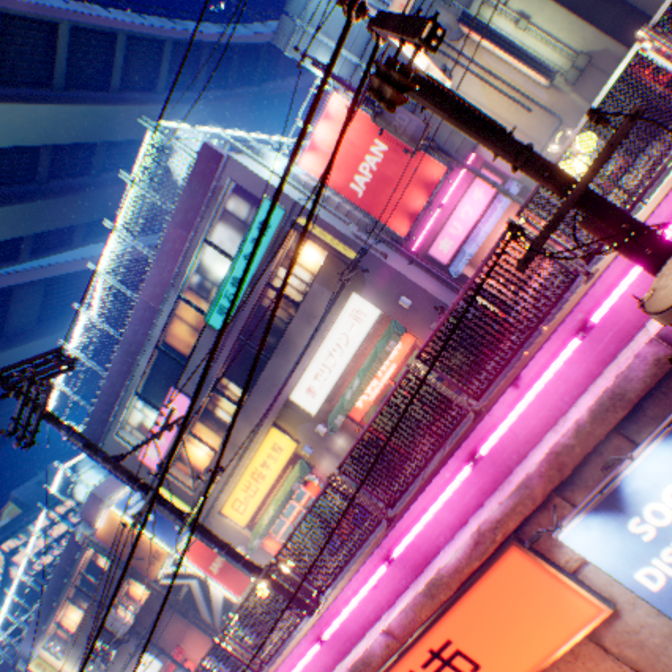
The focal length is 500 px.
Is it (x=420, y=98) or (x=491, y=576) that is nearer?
(x=420, y=98)

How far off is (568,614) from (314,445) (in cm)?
1526

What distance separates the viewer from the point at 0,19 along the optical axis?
2292 centimetres

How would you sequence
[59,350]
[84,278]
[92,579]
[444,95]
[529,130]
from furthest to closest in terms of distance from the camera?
[84,278] > [92,579] > [529,130] > [59,350] > [444,95]

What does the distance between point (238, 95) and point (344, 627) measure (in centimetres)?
3829

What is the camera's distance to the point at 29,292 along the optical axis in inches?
1451

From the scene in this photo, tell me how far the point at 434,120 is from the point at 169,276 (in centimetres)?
1194

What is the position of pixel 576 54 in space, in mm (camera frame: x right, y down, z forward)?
(7727, -9032, 15151)

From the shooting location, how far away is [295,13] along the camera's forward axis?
1761cm

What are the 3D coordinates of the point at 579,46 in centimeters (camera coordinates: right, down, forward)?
(779, -924, 1506)

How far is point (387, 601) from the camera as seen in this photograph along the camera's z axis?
848 cm

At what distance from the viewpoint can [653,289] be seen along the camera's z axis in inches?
140

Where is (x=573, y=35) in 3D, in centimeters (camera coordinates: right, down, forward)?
(757, -956, 1503)

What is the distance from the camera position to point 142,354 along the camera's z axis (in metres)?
22.9

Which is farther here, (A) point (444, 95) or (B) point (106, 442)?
(B) point (106, 442)

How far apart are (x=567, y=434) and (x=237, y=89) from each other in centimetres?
4019

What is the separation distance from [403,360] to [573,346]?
1313 centimetres

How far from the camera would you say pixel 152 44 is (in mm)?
30633

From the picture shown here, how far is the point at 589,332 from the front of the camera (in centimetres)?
602

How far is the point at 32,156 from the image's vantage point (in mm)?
28742

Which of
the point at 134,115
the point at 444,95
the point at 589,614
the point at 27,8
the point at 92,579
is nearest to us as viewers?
the point at 444,95

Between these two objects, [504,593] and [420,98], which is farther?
[504,593]

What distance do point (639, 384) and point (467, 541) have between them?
10.5 feet
